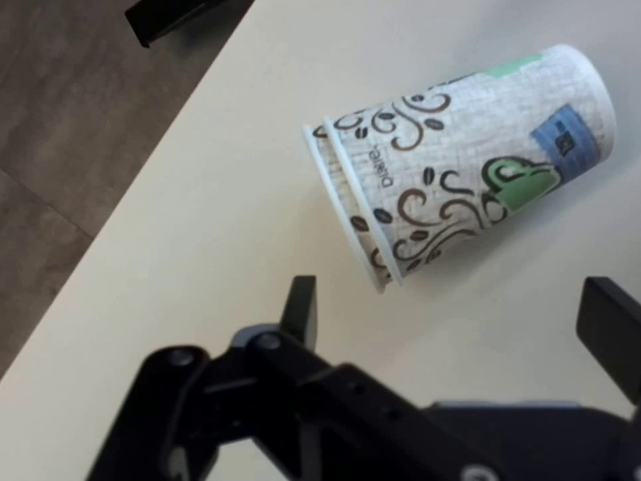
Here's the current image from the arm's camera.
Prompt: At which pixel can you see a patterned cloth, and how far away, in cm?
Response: no patterned cloth in view

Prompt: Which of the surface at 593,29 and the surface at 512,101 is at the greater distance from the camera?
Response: the surface at 593,29

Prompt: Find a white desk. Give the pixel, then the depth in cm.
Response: 191,267, 31.8 centimetres

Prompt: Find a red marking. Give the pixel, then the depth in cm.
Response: not found

